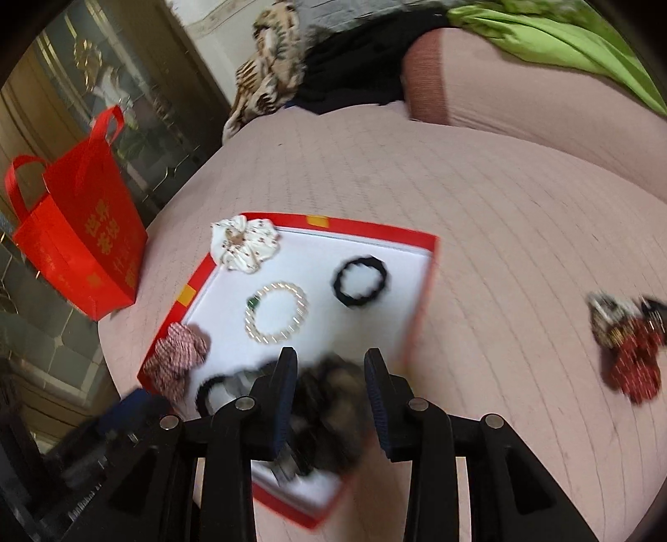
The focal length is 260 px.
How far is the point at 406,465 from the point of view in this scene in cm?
14.2

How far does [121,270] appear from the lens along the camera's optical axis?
0.35m

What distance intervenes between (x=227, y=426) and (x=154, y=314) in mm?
362

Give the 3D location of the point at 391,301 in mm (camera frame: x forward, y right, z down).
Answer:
(223, 51, 26)

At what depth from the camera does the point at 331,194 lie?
1.152ft

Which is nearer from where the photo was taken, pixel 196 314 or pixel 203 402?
pixel 203 402

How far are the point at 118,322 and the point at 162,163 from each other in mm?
786

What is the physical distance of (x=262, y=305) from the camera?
254mm

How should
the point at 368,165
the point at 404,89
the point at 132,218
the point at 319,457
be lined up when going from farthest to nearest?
the point at 404,89 > the point at 132,218 > the point at 368,165 > the point at 319,457

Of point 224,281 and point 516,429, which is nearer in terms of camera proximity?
point 516,429

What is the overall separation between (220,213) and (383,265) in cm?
32.7

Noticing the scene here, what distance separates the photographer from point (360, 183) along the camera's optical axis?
13.72 inches

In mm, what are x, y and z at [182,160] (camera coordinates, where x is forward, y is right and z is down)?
(901, -646, -491)

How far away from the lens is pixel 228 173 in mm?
532

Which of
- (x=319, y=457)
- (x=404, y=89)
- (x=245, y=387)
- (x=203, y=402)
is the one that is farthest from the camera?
(x=404, y=89)

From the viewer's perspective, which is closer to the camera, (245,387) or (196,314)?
(245,387)

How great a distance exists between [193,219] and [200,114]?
0.80 meters

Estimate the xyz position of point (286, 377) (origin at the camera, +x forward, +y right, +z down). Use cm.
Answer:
(9.2, -1.8, 4.1)

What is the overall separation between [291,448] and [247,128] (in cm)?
83.1

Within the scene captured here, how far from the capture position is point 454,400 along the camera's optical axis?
16.2 centimetres

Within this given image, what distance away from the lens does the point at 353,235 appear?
10.81 inches

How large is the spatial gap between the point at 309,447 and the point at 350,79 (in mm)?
681

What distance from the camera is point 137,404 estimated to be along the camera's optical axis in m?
0.11
